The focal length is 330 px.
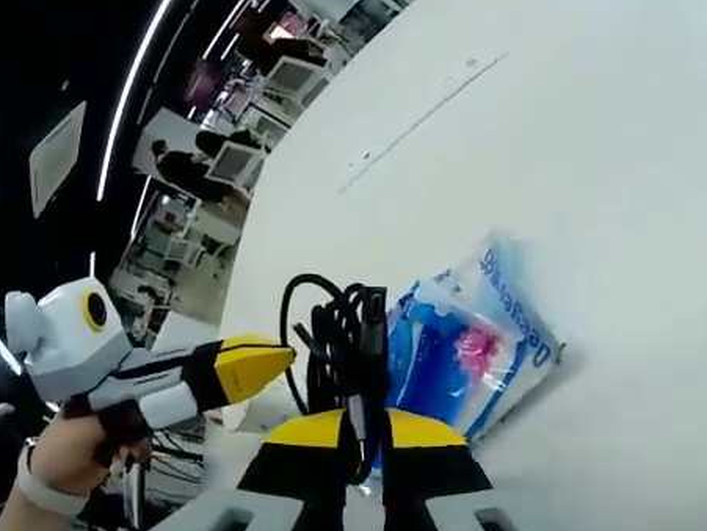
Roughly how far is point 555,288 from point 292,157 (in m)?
0.764

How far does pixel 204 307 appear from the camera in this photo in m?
4.350

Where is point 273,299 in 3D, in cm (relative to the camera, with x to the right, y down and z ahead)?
(-12.8, 5.5, 51.7)

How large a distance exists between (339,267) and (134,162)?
5722mm

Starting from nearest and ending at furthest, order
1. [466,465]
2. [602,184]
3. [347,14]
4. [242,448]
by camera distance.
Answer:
1. [466,465]
2. [602,184]
3. [242,448]
4. [347,14]

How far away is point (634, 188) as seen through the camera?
0.147m

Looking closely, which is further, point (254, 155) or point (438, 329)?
point (254, 155)

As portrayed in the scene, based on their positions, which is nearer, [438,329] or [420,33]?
[438,329]

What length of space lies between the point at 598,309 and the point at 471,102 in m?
0.265

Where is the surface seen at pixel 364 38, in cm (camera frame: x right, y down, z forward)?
(8.1, -196.8, 236.9)

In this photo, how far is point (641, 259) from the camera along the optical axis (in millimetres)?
133

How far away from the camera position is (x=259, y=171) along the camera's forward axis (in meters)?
2.817

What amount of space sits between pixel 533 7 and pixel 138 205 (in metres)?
6.127

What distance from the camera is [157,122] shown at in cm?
433.4

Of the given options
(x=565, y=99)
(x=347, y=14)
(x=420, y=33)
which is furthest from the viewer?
(x=347, y=14)

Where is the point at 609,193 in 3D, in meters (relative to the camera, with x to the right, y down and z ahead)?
(0.165, -0.047, 0.163)

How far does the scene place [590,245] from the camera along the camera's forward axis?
16.5 centimetres

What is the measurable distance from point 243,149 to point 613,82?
2.771 meters

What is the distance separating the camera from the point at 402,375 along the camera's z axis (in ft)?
0.642

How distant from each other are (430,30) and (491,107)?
1.154 ft

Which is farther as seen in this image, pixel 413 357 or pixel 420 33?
pixel 420 33

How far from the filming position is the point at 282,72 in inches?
87.54

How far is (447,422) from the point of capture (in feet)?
0.585
